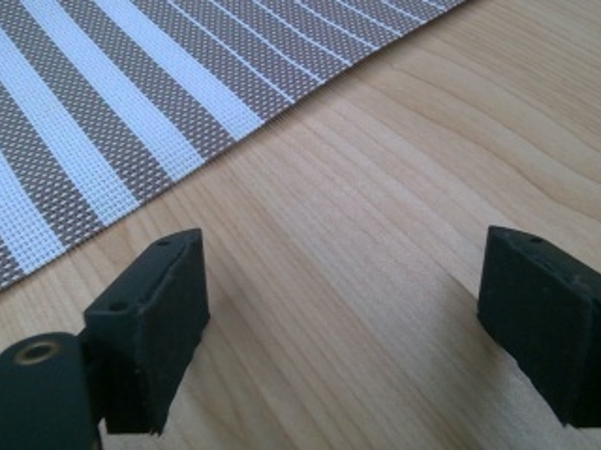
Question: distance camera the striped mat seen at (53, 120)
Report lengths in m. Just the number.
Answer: 0.150

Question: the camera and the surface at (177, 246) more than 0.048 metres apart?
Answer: Yes.

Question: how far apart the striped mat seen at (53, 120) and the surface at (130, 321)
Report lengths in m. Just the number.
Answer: 0.121

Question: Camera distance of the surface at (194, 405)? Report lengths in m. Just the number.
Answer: 0.102

